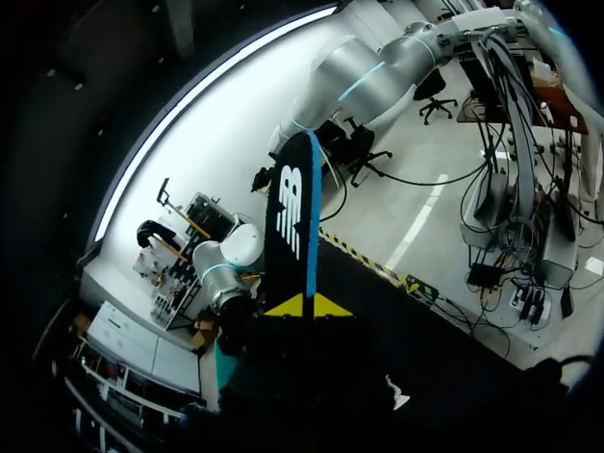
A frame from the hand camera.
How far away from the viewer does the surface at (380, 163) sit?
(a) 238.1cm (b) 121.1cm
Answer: a
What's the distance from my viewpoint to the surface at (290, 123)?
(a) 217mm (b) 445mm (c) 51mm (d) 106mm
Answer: b
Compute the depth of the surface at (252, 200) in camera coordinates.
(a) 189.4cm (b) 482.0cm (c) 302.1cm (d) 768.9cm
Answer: c
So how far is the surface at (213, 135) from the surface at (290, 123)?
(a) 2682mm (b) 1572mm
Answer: a
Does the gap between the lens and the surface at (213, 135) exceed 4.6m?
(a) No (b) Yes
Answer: a
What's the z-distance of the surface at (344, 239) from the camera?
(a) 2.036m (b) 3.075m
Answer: a
